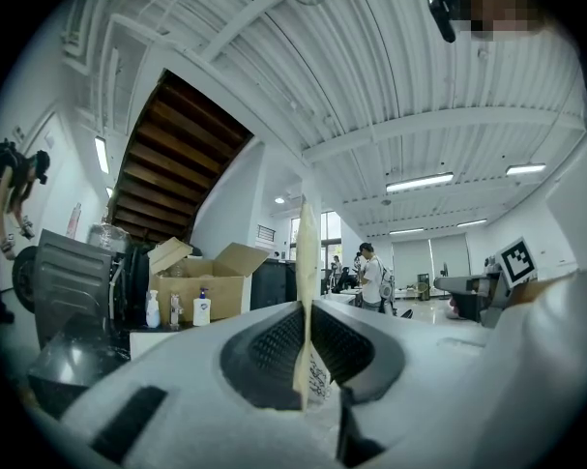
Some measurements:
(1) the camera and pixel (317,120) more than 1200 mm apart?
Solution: yes
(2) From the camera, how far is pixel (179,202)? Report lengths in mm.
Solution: ~1902 mm
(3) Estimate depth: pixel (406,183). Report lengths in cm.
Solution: ~187.4 cm
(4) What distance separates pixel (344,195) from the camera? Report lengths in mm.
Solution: ~3155 mm
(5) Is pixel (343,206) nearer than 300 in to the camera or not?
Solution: yes
